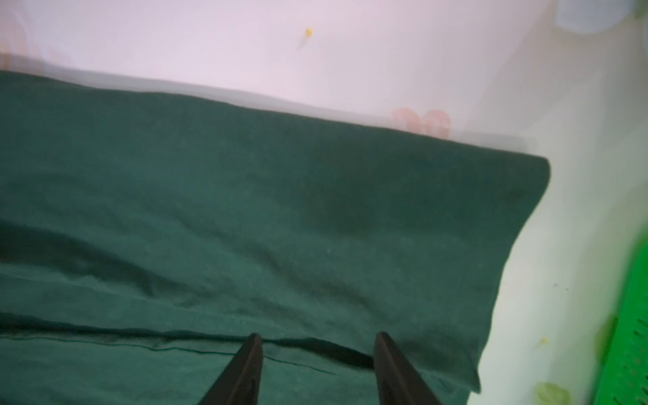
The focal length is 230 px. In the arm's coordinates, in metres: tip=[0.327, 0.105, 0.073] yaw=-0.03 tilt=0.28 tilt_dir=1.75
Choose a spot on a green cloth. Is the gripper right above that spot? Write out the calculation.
Green cloth: pixel (199, 222)
Going straight down, the gripper lands at: (325, 272)
Gap right in the image ≈ -0.085 m
Gap up in the image ≈ 0.031 m
Image right, in the arm's axes = (cos(yaw), sin(yaw)) = (cos(-0.03), sin(-0.03)) = (1.000, -0.030)
Image up, in the arm's axes = (-sin(yaw), cos(yaw)) = (0.030, 1.000)
Move = gap right * image right + gap up * image up = -0.085 * (1.000, -0.030) + 0.031 * (0.030, 1.000) = (-0.084, 0.034) m
New position = tip + move = (0.327, 0.105) + (-0.084, 0.034) = (0.243, 0.139) m
Length of the move = sqrt((-0.084)^2 + 0.034^2) = 0.091 m
Lined up (within 0.02 m)? 0.091 >= 0.02, so no
